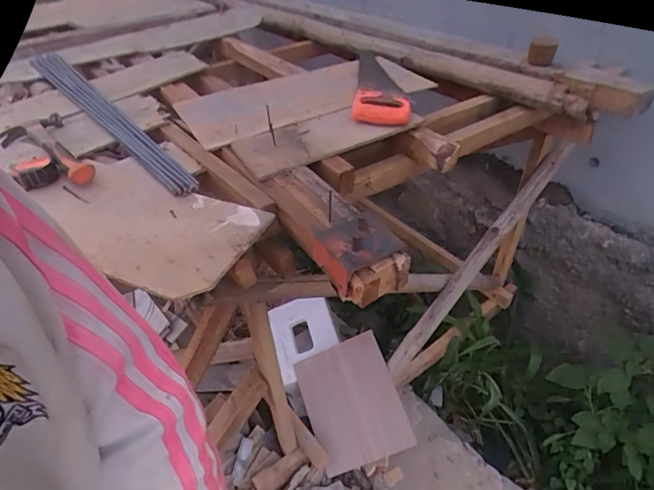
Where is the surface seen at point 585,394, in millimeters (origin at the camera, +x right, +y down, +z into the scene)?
(818, 473, 1343)

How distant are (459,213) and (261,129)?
114.7 cm

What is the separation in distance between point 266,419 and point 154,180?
914mm

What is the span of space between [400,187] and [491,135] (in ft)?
2.960

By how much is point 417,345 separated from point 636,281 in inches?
30.15

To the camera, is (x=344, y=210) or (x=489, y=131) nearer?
(x=344, y=210)

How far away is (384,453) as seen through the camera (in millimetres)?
1208

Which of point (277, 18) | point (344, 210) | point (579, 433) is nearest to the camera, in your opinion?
point (344, 210)

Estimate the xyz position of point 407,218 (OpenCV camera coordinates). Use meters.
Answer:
(0.368, -0.122, 1.938)

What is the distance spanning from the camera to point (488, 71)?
40.72 inches

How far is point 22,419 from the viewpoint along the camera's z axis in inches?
9.35

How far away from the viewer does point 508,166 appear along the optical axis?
1548 mm

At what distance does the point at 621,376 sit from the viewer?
1.277 metres

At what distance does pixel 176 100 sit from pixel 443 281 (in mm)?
873

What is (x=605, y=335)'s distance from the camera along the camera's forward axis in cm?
152.0

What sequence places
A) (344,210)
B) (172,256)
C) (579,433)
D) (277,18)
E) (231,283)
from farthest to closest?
1. (277,18)
2. (579,433)
3. (231,283)
4. (344,210)
5. (172,256)

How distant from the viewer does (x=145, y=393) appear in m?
0.315

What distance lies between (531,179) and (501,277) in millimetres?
475

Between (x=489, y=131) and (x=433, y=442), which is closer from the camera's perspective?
(x=489, y=131)

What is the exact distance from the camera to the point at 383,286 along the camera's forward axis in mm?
589

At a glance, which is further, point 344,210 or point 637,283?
point 637,283

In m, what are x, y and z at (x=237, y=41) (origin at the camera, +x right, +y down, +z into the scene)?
(-0.284, -0.645, 1.349)

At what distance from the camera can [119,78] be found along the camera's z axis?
1.146 metres
